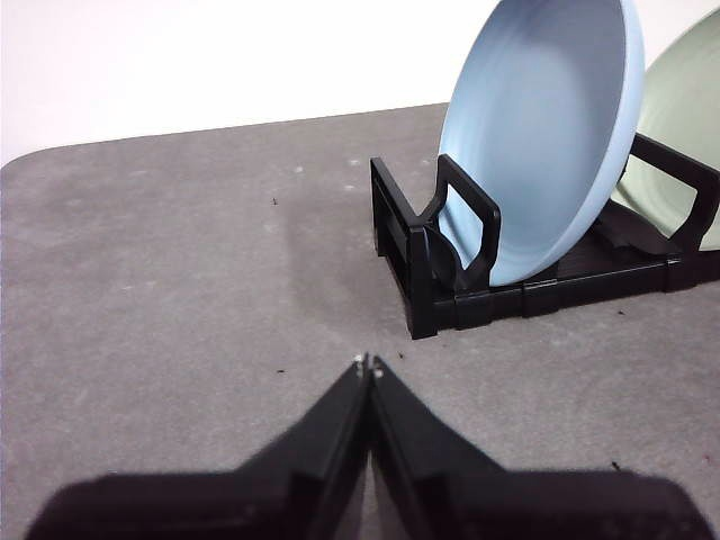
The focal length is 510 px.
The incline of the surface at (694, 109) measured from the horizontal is 62°.
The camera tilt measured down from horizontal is 33°.
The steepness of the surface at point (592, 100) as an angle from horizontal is 78°.
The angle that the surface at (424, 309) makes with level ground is 80°.
